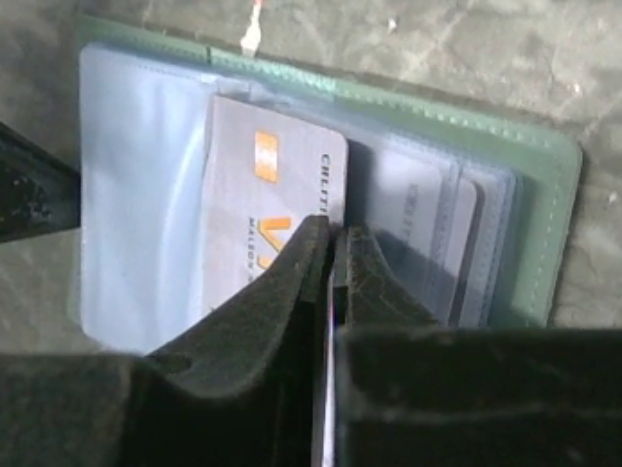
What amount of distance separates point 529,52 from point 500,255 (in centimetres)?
4.2

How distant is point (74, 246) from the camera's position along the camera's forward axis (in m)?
0.253

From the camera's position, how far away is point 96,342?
253 millimetres

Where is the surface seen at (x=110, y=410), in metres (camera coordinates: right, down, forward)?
(-0.009, 0.008, 0.034)

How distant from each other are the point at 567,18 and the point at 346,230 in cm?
6.0

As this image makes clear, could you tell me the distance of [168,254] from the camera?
0.661 ft

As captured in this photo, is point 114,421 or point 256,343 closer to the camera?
point 114,421

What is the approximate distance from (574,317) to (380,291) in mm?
61

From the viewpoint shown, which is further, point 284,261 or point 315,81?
point 315,81

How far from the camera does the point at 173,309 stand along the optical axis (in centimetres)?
20.4

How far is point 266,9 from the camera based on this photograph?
0.572 ft

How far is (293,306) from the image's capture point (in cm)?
9.8

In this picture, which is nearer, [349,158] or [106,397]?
[106,397]

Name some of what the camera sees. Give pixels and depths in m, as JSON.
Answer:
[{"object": "pale grey credit card", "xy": [274, 194], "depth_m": 0.170}]

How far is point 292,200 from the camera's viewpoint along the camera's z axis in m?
0.166

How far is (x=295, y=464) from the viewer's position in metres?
0.070

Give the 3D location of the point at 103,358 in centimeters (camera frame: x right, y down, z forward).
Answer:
(-1.0, 0.6, 3.6)

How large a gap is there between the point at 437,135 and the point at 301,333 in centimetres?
7.5
